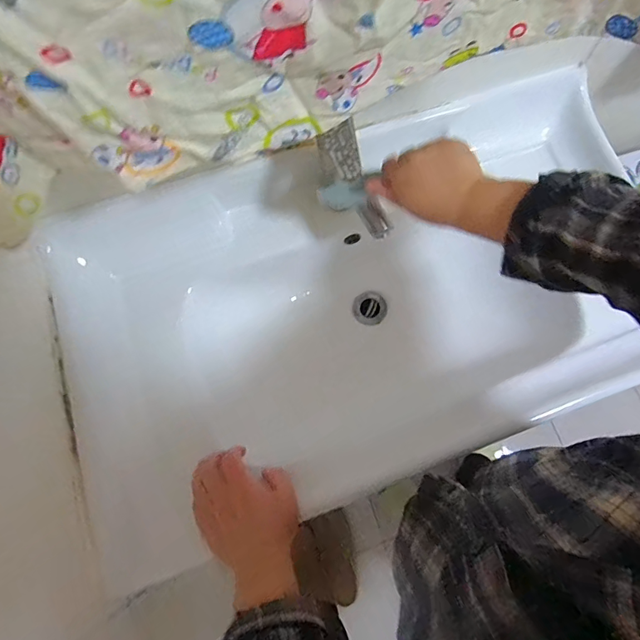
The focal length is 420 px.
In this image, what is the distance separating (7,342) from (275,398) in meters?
0.32

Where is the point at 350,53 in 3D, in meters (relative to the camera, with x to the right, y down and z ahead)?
(0.023, -0.190, 0.284)

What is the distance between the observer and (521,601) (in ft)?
0.81

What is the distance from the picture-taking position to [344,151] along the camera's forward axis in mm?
452

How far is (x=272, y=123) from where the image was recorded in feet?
1.11

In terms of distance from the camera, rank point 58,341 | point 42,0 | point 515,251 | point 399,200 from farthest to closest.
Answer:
point 58,341, point 399,200, point 515,251, point 42,0

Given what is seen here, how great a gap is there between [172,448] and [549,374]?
0.49 meters

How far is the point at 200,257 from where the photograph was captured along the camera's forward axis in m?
0.62

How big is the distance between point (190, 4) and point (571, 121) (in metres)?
0.60

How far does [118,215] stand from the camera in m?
0.58

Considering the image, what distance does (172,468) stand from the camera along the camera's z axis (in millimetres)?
562

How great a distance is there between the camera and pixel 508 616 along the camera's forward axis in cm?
24.4

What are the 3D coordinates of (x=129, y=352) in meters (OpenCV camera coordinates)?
(-0.238, 0.037, 0.585)

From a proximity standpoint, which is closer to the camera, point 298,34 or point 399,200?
point 298,34

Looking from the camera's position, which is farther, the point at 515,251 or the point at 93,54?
the point at 515,251

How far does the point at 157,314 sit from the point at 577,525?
52.9cm

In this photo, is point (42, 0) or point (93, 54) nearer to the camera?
point (42, 0)

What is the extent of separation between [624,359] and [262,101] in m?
0.46

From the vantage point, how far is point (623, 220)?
0.985 feet

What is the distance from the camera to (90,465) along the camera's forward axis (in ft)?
1.71

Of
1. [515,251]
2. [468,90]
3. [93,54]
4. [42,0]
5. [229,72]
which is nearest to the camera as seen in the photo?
[42,0]

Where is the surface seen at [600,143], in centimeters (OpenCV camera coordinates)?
(42.9, -27.1, 57.8)

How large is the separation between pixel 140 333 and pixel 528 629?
0.52 metres
